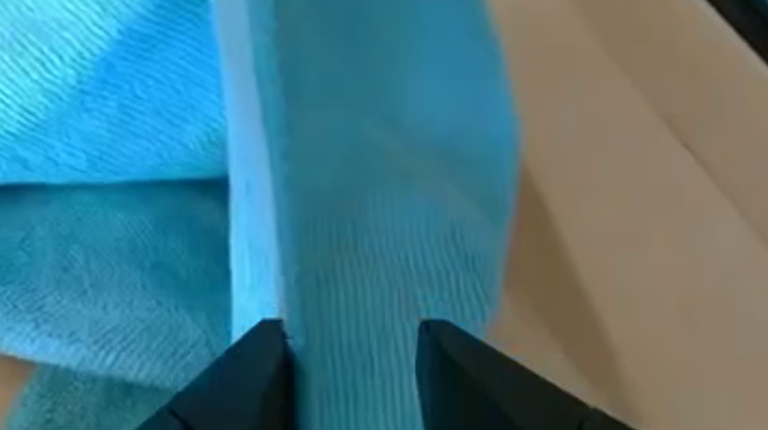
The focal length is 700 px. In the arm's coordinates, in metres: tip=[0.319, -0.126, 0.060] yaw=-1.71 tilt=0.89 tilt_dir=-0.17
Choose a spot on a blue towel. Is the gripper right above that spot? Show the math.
Blue towel: at (94, 119)
Where the gripper would land: (361, 366)
Gap right in the picture ≈ -0.061 m
Gap up in the picture ≈ 0.075 m
Picture right, in the arm's axes = (cos(yaw), sin(yaw)) = (cos(-1.71), sin(-1.71)) = (-0.139, -0.990)
Picture up, in the arm's axes = (-sin(yaw), cos(yaw)) = (0.990, -0.139)
Move = gap right × picture right + gap up × picture up = -0.061 × (-0.139, -0.990) + 0.075 × (0.990, -0.139) = (0.083, 0.050) m
Target = tip + move = (0.319, -0.126) + (0.083, 0.050) = (0.402, -0.076) m
Length of the move = √(0.083² + 0.050²) = 0.097 m
Lined up (within 0.02 m)? 0.097 ≥ 0.02, so no
